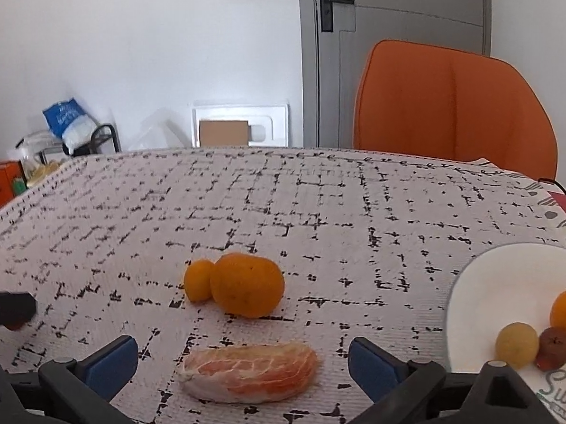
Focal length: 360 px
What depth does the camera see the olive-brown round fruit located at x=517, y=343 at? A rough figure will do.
approximately 14 cm
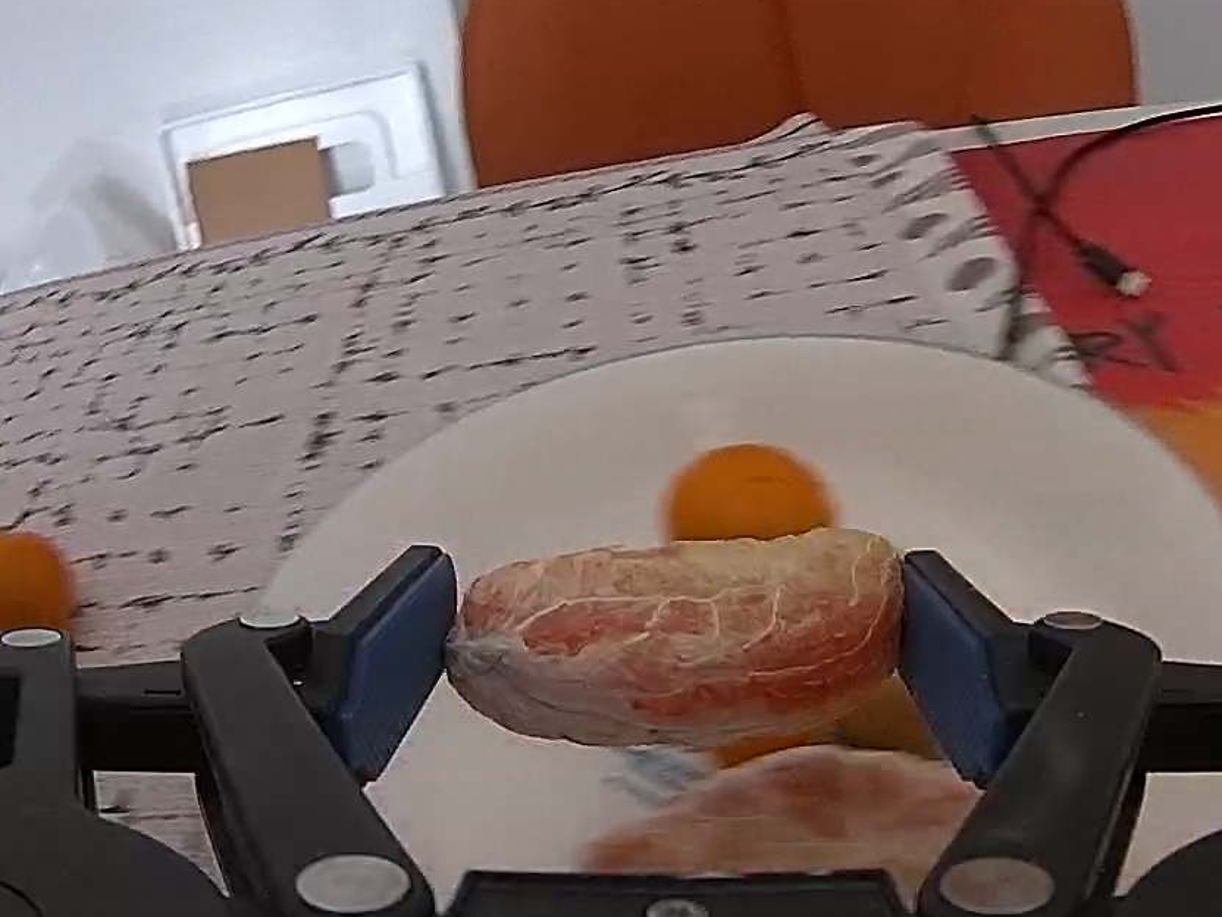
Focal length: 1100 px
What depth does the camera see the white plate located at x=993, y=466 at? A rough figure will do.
approximately 24 cm
